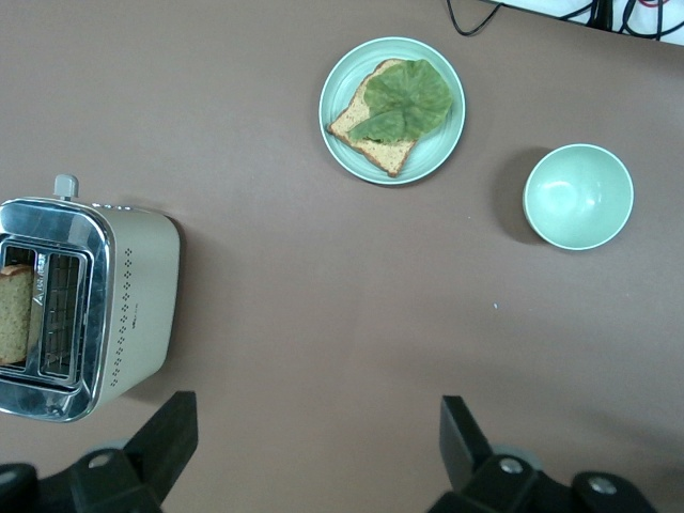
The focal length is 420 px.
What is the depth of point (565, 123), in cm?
57.3
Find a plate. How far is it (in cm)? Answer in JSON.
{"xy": [445, 130], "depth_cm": 57.4}
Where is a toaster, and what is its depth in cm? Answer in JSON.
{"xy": [86, 310], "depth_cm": 45.7}
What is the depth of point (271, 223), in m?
0.613
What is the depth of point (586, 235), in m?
0.551
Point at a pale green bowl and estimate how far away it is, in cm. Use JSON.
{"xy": [578, 198], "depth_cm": 56.2}
